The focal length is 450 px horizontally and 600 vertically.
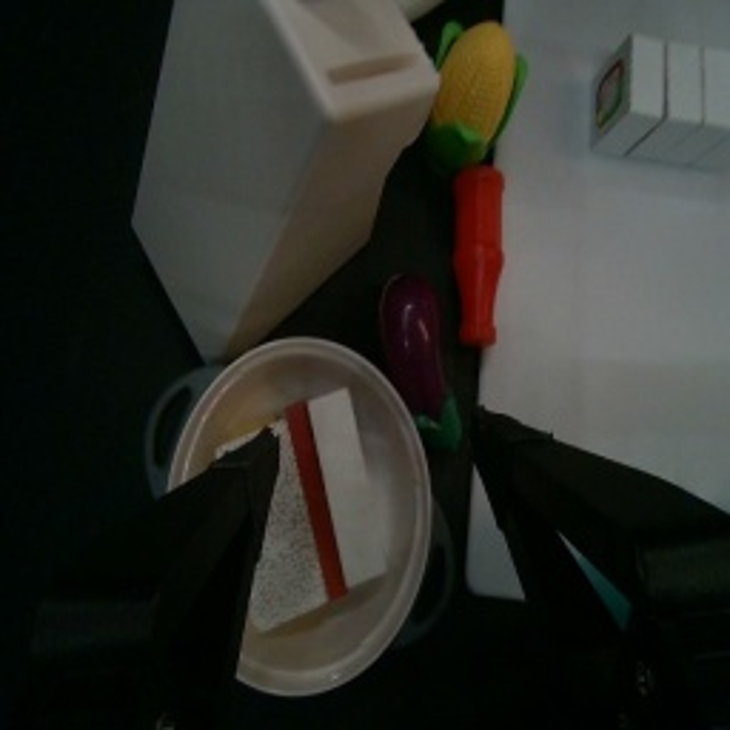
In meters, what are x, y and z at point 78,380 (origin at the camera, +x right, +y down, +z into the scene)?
(-0.148, 0.005, 0.228)

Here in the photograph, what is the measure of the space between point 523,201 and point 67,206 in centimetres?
25.7

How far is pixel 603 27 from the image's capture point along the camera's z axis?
28.8 centimetres

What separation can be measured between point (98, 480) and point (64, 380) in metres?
0.043

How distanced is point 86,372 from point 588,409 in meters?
0.278

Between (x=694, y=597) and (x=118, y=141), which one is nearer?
(x=694, y=597)

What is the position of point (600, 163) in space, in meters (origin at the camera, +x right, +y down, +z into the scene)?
(0.147, -0.097, 0.279)

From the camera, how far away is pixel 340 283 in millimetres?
251

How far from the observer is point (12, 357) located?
0.739ft

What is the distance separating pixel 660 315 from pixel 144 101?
0.320 meters

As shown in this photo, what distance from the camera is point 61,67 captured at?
0.244 meters

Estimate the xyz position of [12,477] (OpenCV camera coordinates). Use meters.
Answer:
(-0.176, 0.041, 0.220)

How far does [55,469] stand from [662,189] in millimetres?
373

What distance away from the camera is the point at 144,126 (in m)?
0.246

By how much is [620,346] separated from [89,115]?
1.054ft

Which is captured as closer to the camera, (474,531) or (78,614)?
(78,614)

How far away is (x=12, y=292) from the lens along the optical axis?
22.8 centimetres

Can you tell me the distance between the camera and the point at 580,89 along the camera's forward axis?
0.924 ft

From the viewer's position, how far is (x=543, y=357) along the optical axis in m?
0.261

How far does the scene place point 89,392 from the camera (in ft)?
0.749
